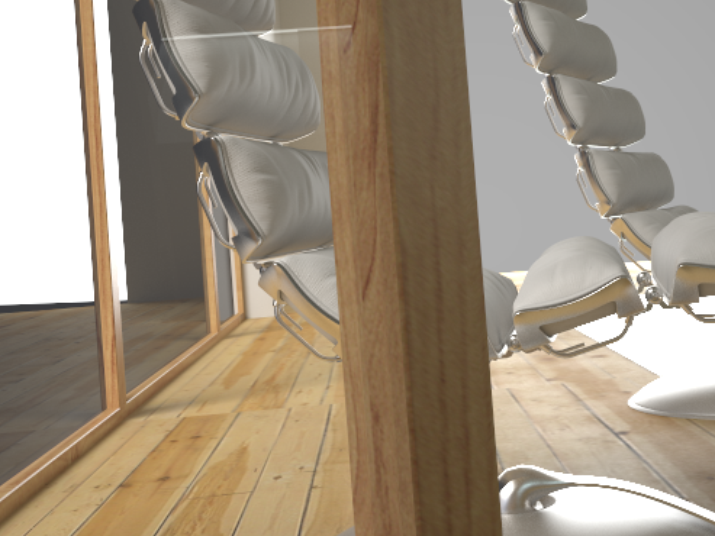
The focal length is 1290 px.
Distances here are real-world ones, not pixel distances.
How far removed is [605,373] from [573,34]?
934 millimetres

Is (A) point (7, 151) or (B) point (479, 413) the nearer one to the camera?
(A) point (7, 151)

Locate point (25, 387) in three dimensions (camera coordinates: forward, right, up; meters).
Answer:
(0.64, -0.16, -0.06)

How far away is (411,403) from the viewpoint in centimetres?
80

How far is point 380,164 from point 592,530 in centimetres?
77

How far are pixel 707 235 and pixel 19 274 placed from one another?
81cm

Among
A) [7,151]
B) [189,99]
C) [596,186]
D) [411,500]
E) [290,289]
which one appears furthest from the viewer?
[596,186]

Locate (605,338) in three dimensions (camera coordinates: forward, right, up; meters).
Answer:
(3.85, 0.75, -0.21)

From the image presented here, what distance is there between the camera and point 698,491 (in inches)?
71.2

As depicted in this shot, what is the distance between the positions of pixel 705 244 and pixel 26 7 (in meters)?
0.80

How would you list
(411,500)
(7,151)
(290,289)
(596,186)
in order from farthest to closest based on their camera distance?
(596,186) > (411,500) > (290,289) > (7,151)

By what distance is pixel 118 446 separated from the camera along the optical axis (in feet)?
2.21

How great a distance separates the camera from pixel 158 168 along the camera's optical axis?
69 centimetres

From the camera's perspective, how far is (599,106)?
2.49m

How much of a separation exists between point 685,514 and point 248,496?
3.06 ft

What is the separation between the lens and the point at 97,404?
0.66 meters

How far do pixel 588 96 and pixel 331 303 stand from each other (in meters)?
1.77

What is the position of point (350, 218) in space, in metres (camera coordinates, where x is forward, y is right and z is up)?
(0.79, 0.00, 0.03)

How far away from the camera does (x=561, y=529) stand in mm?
1449

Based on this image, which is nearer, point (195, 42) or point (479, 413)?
point (195, 42)

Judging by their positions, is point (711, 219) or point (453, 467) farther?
point (711, 219)

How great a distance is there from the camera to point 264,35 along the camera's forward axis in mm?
745

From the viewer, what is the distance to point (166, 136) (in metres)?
0.70
